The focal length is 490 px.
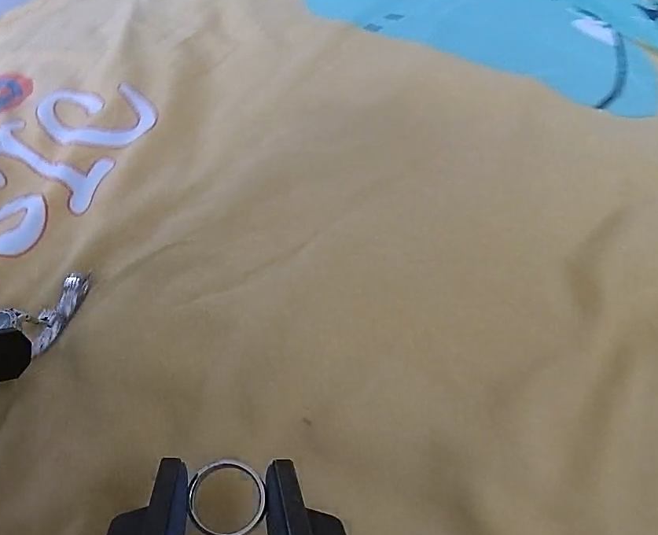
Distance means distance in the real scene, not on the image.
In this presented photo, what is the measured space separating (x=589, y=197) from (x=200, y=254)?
0.614 ft

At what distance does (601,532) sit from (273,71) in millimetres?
294

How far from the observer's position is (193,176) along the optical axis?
0.232 m

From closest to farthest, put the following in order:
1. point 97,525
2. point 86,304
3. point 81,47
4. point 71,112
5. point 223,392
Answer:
point 97,525
point 223,392
point 86,304
point 71,112
point 81,47

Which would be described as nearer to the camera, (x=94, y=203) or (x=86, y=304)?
(x=86, y=304)

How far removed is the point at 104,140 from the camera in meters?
0.254

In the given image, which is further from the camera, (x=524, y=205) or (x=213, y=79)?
(x=213, y=79)

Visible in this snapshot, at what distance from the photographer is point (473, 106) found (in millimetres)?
258

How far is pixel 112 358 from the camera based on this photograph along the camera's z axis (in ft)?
0.545

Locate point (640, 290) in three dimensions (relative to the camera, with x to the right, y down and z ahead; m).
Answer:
(0.137, 0.003, 0.180)

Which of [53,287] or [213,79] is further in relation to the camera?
[213,79]

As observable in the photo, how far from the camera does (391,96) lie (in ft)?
0.871

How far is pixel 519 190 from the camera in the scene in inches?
8.47

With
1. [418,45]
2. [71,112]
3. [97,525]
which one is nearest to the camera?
[97,525]

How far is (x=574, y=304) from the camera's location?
0.176 meters

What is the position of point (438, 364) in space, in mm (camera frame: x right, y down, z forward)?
(38, 32, 160)

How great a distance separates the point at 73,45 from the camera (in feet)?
1.186

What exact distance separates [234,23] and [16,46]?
0.858ft

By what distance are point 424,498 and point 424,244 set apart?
0.328 feet

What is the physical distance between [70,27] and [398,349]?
0.460m

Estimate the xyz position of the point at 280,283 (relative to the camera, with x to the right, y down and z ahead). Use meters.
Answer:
(-0.019, 0.006, 0.186)

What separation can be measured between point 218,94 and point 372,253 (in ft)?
0.514

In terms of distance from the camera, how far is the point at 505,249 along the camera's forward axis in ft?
0.635
